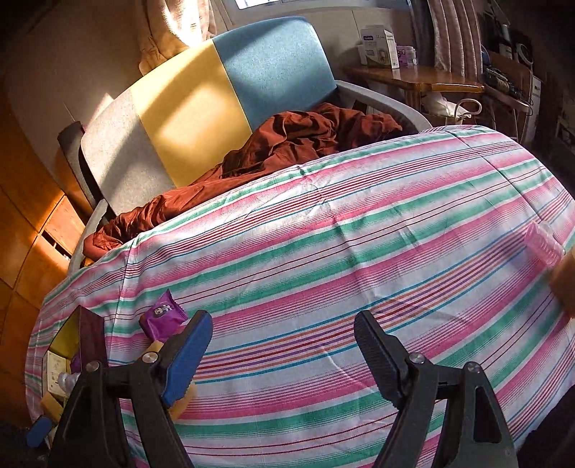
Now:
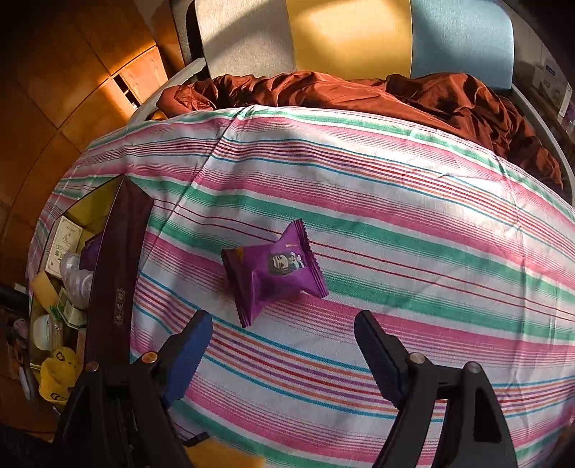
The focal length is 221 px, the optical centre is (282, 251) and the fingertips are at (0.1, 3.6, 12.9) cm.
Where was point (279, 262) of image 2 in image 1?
[157, 311]
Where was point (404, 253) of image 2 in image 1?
[228, 276]
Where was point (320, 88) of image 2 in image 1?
[168, 204]
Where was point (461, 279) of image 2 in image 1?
[272, 268]
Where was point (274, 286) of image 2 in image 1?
[160, 324]
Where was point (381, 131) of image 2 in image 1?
[207, 212]
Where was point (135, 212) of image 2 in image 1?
[95, 329]
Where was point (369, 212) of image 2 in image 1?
[204, 266]
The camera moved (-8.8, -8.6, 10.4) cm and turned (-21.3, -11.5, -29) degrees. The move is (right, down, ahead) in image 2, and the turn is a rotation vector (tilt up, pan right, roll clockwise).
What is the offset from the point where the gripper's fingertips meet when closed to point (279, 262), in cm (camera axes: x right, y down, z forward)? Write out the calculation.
In image 1: (157, 311)
Lens distortion: large, but it has little effect on this depth
Corrected for the turn = (157, 311) rotated by (21.3, 11.5, 29) degrees = (215, 176)
Disparity in y = 176 - 262 = -86 px
Pixels from centre = 176 - 251 = -75 px
Depth = (focal length · move down - pixels from centre · move ahead) / disparity = (221 · (-8.6) - (-75) · 10.4) / (-86) = (-1900.6 - (-780)) / (-86) = -1120.6 / (-86) = 13.0 cm
Right of the camera = (x - centre x) · depth / focal length = (279 - 282) · 13.0 / 221 = -0.2 cm
Down from the camera = (y - centre y) · depth / focal length = (262 - 251) · 13.0 / 221 = 0.6 cm
From the fingertips = (right, down, depth) - fingertips = (-0.2, 0.6, 13.0) - (0.1, 3.6, 12.9) = (-0.3, -3.0, 0.1) cm
Between the fingers? no
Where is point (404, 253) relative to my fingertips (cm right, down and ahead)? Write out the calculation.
In image 1: (228, 276)
Lens distortion: too large to triangulate
Depth ≈ 14.7 cm
Right of the camera ≈ 9.1 cm
Down from the camera ≈ 0.2 cm
From the fingertips = (right, down, depth) - fingertips = (9.1, 0.2, 14.7) - (0.1, 3.6, 12.9) = (9.0, -3.4, 1.8) cm
Between the fingers? no
